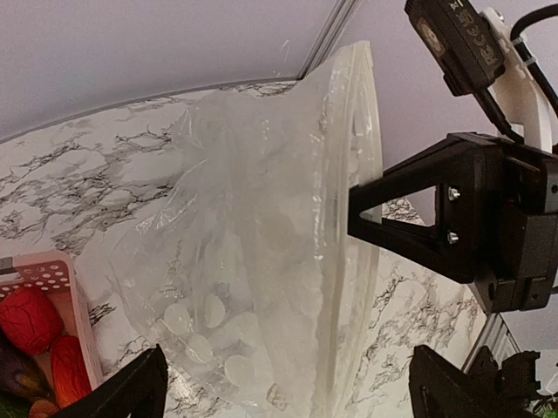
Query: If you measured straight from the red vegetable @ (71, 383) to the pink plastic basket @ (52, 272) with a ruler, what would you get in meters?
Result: 0.108
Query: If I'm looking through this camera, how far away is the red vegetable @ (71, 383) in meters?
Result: 0.188
